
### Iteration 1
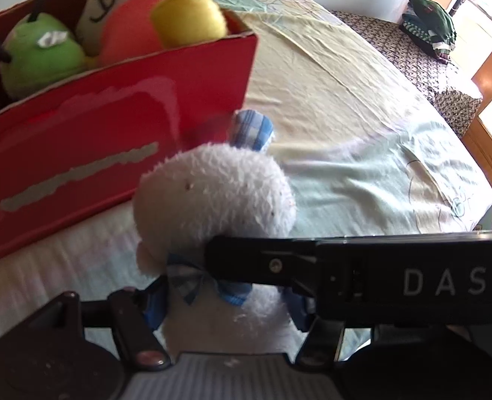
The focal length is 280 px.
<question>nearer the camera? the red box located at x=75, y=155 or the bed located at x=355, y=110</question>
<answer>red box</answer>
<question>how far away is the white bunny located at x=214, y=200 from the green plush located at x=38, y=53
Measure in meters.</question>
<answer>0.141</answer>

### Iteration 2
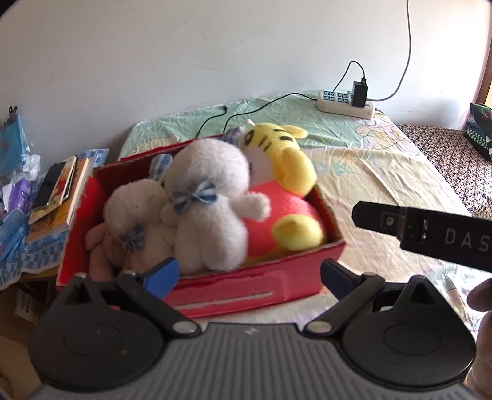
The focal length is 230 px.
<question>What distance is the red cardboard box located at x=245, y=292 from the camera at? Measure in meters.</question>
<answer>0.211</answer>
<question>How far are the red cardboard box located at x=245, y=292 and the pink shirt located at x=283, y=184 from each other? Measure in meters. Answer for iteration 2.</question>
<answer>0.110</answer>
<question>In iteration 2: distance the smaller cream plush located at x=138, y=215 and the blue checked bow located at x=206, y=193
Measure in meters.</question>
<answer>0.078</answer>
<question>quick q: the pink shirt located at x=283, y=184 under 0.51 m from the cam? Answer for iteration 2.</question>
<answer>Yes</answer>
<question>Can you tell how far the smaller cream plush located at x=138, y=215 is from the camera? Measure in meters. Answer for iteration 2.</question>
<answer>0.201</answer>
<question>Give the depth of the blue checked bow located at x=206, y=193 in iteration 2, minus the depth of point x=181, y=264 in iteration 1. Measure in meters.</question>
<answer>0.074</answer>
